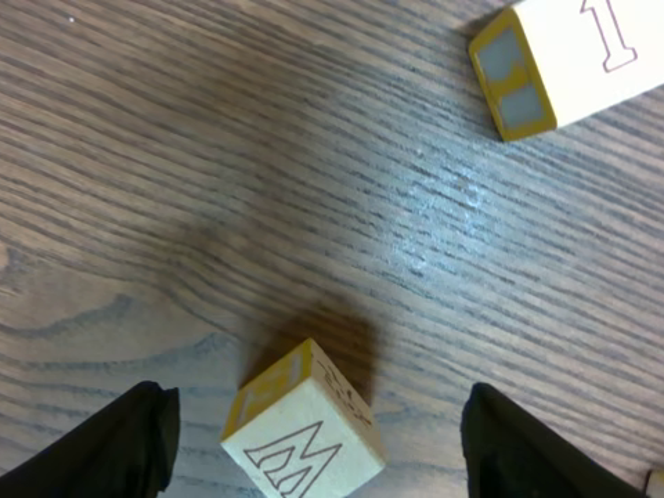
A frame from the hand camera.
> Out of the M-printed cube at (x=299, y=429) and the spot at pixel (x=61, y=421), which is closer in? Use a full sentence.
Depth-wise, of the M-printed cube at (x=299, y=429) and the spot at pixel (x=61, y=421), the nearer is the M-printed cube at (x=299, y=429).
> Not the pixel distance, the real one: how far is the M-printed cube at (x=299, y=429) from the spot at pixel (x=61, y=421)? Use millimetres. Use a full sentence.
The distance separating the M-printed cube at (x=299, y=429) and the spot at pixel (x=61, y=421) is roughly 84mm.
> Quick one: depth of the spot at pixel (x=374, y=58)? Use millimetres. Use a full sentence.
Looking through the camera, the spot at pixel (x=374, y=58) is about 130mm away.
